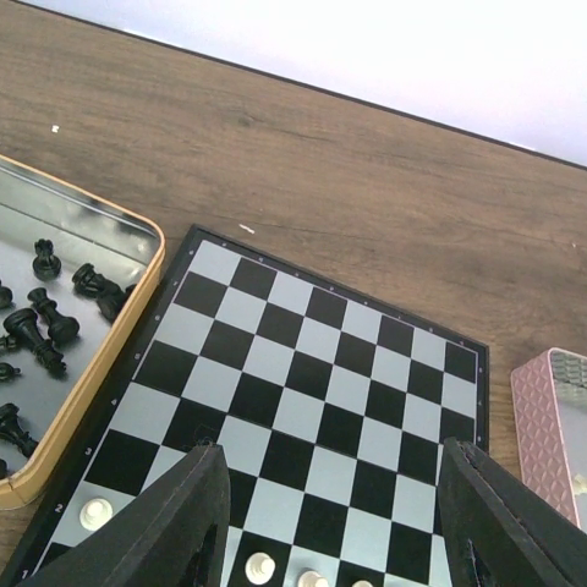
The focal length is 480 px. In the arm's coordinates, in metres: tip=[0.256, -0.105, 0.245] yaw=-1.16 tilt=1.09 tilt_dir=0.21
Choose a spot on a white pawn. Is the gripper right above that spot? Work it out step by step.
White pawn: at (261, 568)
Where the gripper would land: (193, 575)
Offset right in the picture ≈ 0.037 m
Offset up in the picture ≈ 0.005 m
Picture right, in the arm's axes = (cos(yaw), sin(yaw)) = (cos(-1.16), sin(-1.16)) = (0.399, -0.917)
Picture up, in the arm's axes = (-sin(yaw), cos(yaw)) = (0.917, 0.399)
Move = offset right × picture right + offset up × picture up = 0.037 × (0.399, -0.917) + 0.005 × (0.917, 0.399) = (0.019, -0.032) m
Goal = tip + move = (0.256, -0.105) + (0.019, -0.032) = (0.275, -0.137) m
Distance to move = √(0.019² + (-0.032)²) = 0.037 m
Lined up (within 0.02 m)? 0.037 ≥ 0.02, so no
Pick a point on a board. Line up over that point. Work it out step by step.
Board: at (329, 391)
Where the gripper would land: (193, 575)
Offset right in the picture ≈ 0.079 m
Offset up in the picture ≈ 0.121 m
Picture right, in the arm's axes = (cos(yaw), sin(yaw)) = (cos(-1.16), sin(-1.16)) = (0.399, -0.917)
Picture up, in the arm's axes = (-sin(yaw), cos(yaw)) = (0.917, 0.399)
Move = offset right × picture right + offset up × picture up = 0.079 × (0.399, -0.917) + 0.121 × (0.917, 0.399) = (0.142, -0.024) m
Goal = tip + move = (0.256, -0.105) + (0.142, -0.024) = (0.398, -0.129) m
Distance to move = √(0.142² + (-0.024)²) = 0.144 m
Lined up already (within 0.02 m)? 0.144 ≥ 0.02, so no
